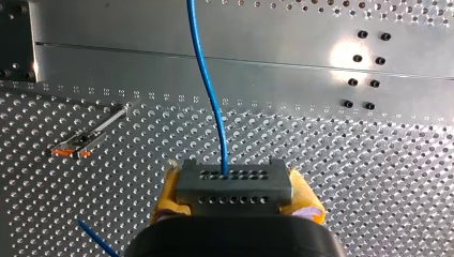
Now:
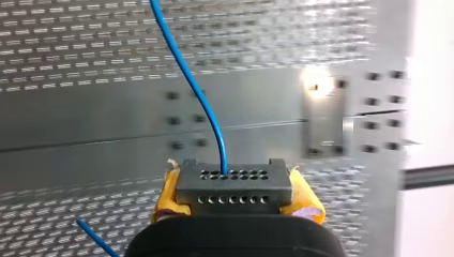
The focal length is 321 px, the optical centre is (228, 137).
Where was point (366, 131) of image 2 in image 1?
out of view
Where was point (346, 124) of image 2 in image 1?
out of view
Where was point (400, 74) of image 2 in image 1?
out of view
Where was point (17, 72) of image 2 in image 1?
out of view
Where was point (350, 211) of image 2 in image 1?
out of view
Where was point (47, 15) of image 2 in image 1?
out of view
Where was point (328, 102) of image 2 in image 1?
out of view
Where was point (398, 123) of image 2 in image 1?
out of view
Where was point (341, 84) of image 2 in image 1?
out of view
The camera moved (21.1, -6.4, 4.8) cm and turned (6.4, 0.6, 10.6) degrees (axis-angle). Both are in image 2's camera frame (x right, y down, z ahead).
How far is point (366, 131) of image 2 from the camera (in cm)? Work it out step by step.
In image 1: out of view, so can't triangulate
Estimated depth: about 40.5 cm
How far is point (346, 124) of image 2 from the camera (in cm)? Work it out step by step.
In image 1: out of view, so can't triangulate
Estimated depth: about 39.9 cm
